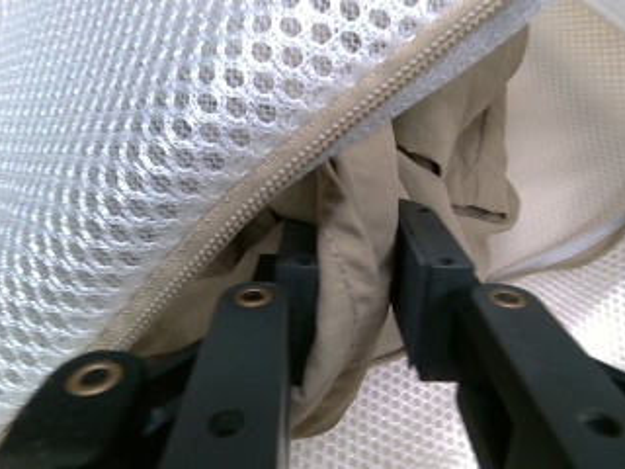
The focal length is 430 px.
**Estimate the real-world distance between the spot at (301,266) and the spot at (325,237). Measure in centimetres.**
0.7 cm

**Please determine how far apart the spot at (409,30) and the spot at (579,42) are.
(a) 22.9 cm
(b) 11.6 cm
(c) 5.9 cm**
(a) 22.9 cm

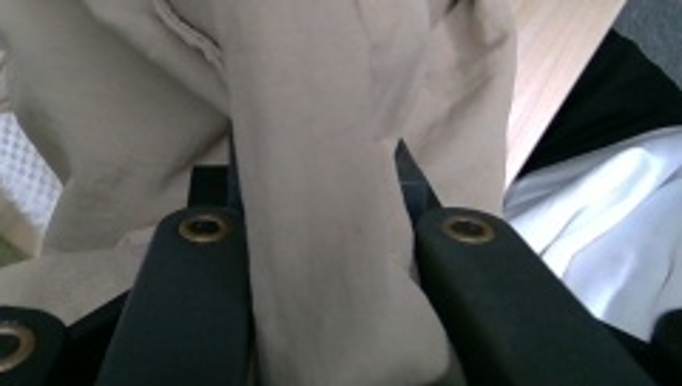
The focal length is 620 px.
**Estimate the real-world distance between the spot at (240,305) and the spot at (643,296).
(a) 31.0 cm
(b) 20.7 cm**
(a) 31.0 cm

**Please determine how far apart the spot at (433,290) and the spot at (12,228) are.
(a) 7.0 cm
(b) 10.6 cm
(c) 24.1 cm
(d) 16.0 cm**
(c) 24.1 cm

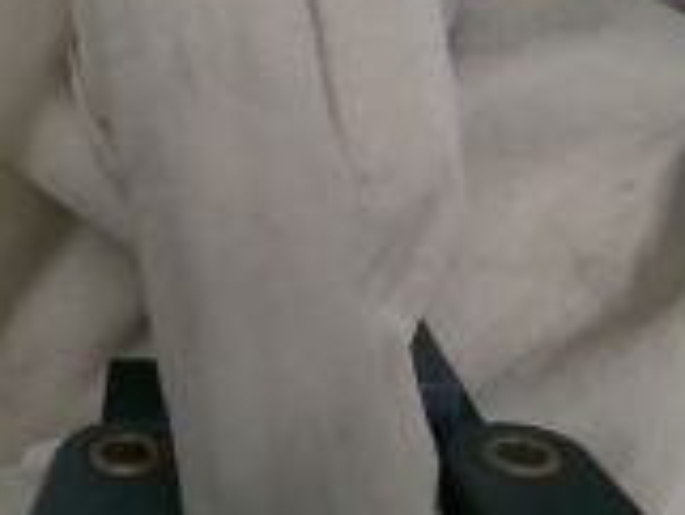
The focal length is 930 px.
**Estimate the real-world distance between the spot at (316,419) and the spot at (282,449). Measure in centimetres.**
0.4 cm

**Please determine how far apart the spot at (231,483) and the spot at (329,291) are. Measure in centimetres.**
1.7 cm

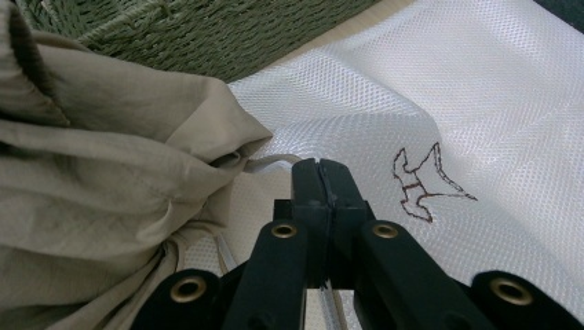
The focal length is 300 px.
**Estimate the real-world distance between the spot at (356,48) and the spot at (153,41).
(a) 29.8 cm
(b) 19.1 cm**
(b) 19.1 cm

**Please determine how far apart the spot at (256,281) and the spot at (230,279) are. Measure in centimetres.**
1.2 cm

